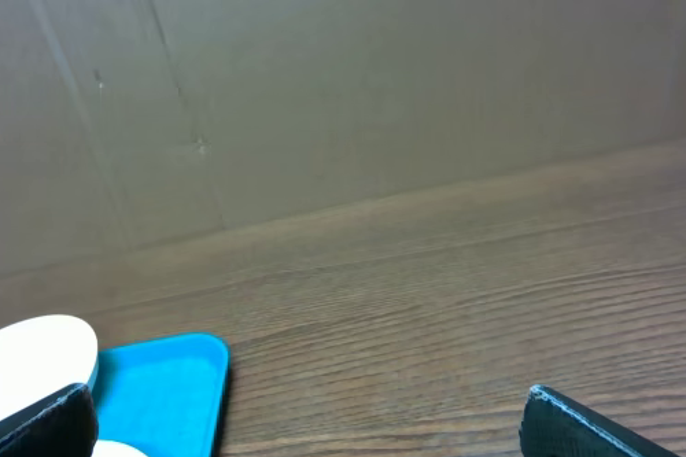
How far away along the pointing direction is the white plate at [33, 357] from the gripper fingertips (millimeters)? Tell me briefly.
That'd be 266 mm.
How far must the fingertips go to be at the turquoise tray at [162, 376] (millimeters)? Tell me briefly.
That's about 322 mm.
Where is the white plate at [33, 357] left-right relative to the gripper fingers, and how far (millimeters)? Reply in plain English.
263 mm to the left to line up with the white plate at [33, 357].
